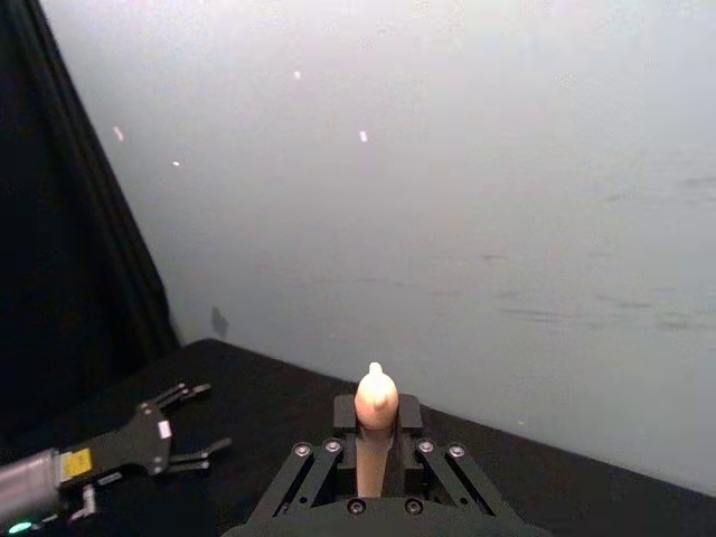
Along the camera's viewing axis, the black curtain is 94.9 centimetres out.
